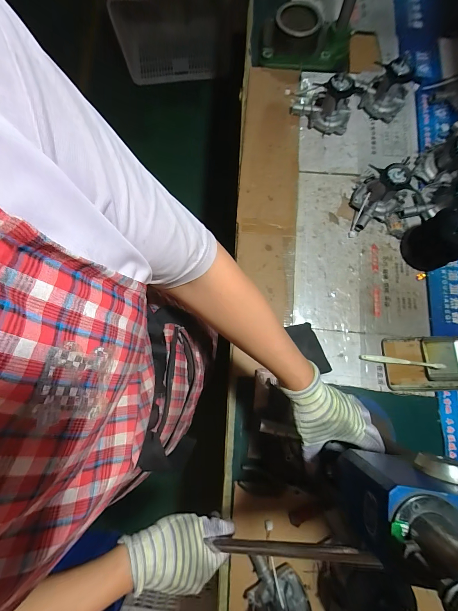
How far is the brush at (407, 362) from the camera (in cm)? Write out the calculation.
Edge pixels: (359, 357), (446, 366)
Real size parallel to the image plane ≈ 19.7 cm
Size in pixels = √((446 − 359)² + (366 − 357)²) = 87 px
Focal length ≈ 260 px
Depth = focal length × real size ÷ size in pixels = 260 × 19.7 ÷ 87 = 58.9 cm
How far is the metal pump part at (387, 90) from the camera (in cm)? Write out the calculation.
Edge pixels: (408, 62), (368, 115)
Real size parallel to the image plane ≈ 17.6 cm
Size in pixels = √((408 − 368)² + (115 − 62)²) = 66 px
Depth = focal length × real size ÷ size in pixels = 260 × 17.6 ÷ 66 = 69.3 cm
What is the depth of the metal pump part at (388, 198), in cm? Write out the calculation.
Edge pixels: (397, 162), (397, 238)
Real size parallel to the image plane ≈ 18.2 cm
Size in pixels = 238 − 162 = 76 px
Depth = focal length × real size ÷ size in pixels = 260 × 18.2 ÷ 76 = 62.3 cm
